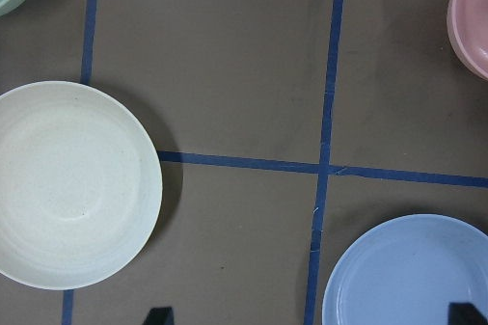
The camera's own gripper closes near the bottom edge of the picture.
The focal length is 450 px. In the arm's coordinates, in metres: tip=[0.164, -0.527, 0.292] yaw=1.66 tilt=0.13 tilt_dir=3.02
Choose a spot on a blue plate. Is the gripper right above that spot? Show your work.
Blue plate: pixel (393, 284)
Where the gripper would land: (280, 213)
Offset right in the picture ~ 0.117 m
Offset up in the picture ~ -0.077 m
Picture right, in the arm's axes = (cos(yaw), sin(yaw)) = (cos(1.66), sin(1.66)) = (-0.089, 0.996)
Picture up, in the arm's axes = (-sin(yaw), cos(yaw)) = (-0.996, -0.089)
Move = offset right * picture right + offset up * picture up = 0.117 * (-0.089, 0.996) + (-0.077) * (-0.996, -0.089) = (0.066, 0.123) m
Goal = tip + move = (0.164, -0.527) + (0.066, 0.123) = (0.230, -0.404) m
Length of the move = sqrt(0.066**2 + 0.123**2) = 0.140 m
Lined up (within 0.02 m)? 0.140 >= 0.02, so no
